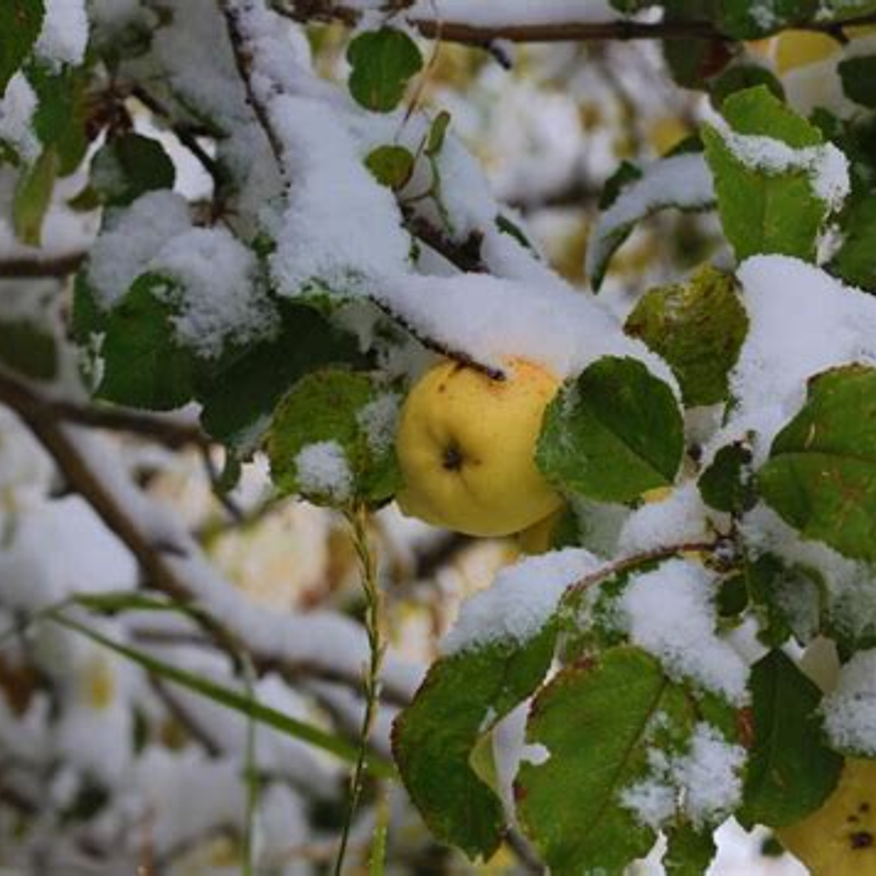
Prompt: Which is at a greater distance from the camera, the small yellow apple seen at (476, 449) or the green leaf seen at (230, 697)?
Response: green leaf

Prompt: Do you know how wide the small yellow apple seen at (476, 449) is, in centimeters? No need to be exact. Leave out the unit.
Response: 5

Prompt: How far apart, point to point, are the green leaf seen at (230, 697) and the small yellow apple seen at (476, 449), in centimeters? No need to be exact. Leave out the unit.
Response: 30

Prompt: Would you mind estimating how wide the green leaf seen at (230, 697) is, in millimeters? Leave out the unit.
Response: 7

